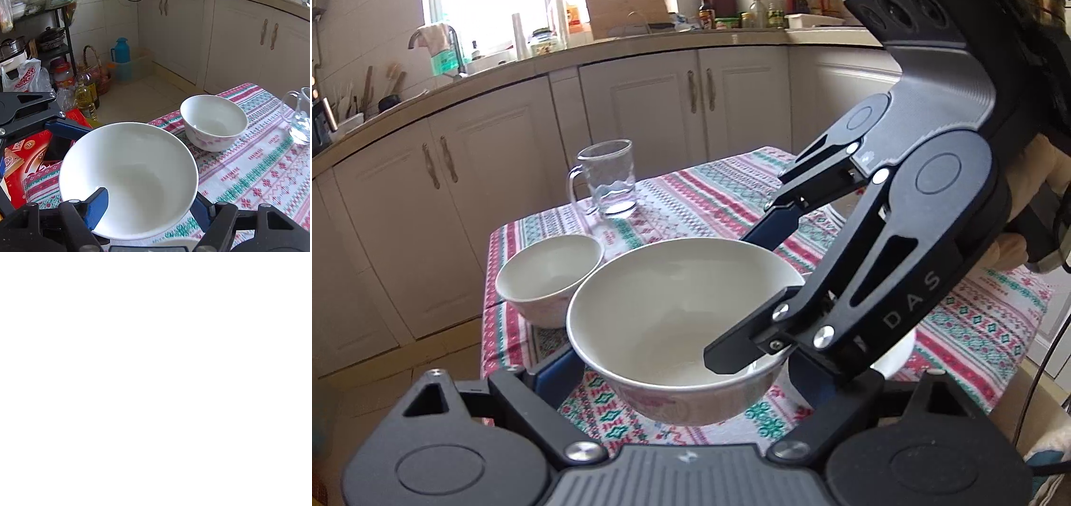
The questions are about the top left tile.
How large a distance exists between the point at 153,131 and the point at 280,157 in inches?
10.57

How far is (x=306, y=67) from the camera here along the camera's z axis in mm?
686

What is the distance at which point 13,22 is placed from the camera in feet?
2.734

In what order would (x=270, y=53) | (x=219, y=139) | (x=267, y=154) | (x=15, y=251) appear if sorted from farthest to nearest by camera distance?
(x=270, y=53) > (x=267, y=154) > (x=219, y=139) > (x=15, y=251)

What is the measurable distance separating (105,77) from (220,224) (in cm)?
148.9

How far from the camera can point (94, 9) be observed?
1368 millimetres

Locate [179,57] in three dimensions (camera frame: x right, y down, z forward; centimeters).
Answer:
(18.8, -52.1, 143.2)

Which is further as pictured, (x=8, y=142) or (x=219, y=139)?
(x=219, y=139)

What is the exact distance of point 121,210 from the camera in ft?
0.475

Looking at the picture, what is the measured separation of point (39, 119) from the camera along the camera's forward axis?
149 mm

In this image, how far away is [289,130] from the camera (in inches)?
14.25

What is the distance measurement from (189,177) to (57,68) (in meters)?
1.417

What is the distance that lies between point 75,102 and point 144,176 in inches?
42.99

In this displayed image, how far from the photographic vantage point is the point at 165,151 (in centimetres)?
16.4

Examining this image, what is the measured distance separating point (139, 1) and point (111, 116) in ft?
3.547

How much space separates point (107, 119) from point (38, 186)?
3.388ft

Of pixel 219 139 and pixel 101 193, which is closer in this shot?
pixel 101 193

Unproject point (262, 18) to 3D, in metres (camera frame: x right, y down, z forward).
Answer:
(0.530, -0.549, 0.777)

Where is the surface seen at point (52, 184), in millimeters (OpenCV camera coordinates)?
(-155, 85, 261)

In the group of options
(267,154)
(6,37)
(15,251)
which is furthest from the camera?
(6,37)

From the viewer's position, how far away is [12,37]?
1082 mm

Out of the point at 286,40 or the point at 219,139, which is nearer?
the point at 219,139

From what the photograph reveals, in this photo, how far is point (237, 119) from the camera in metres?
0.315
